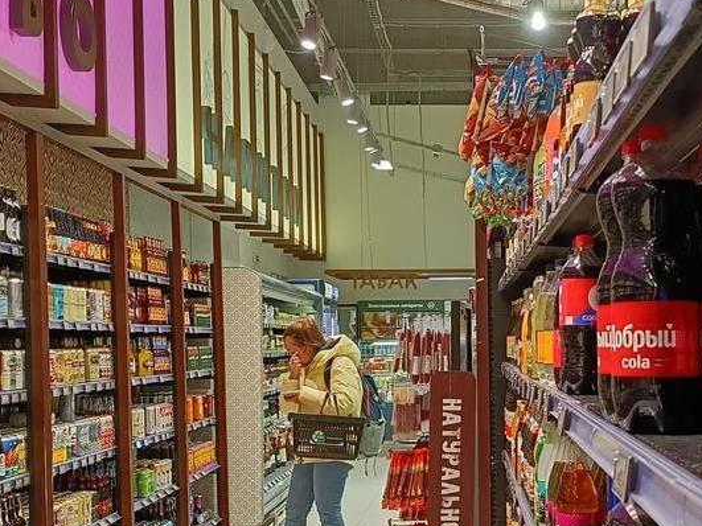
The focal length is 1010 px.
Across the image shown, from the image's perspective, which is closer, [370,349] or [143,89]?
[143,89]

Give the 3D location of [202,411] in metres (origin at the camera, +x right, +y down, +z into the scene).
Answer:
(-1.07, 1.10, 7.60)

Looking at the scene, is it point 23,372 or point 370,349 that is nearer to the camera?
point 23,372

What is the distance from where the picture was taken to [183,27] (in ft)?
23.7

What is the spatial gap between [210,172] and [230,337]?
1338 mm

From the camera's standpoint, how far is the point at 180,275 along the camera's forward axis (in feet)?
23.0

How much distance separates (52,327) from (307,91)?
9.61m

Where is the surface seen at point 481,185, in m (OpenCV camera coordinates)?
(0.50, -0.29, 3.82)

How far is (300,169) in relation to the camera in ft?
41.5

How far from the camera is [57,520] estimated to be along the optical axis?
17.0ft

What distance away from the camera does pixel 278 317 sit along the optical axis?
400 inches

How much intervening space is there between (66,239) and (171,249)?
210 centimetres

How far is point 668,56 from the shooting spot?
109 cm

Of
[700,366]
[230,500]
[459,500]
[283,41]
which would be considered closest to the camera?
[700,366]

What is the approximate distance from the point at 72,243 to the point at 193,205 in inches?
99.6

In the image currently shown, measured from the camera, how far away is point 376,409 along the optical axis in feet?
24.4

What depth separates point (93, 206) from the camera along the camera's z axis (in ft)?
20.5

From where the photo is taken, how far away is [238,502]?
8.04 meters

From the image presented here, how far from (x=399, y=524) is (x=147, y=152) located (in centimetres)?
260

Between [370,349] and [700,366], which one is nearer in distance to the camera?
[700,366]

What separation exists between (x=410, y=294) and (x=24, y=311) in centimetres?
1041

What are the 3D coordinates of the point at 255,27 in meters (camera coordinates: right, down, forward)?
(-0.94, -2.43, 10.91)

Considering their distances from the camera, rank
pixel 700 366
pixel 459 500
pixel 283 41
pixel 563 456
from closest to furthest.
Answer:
1. pixel 700 366
2. pixel 563 456
3. pixel 459 500
4. pixel 283 41
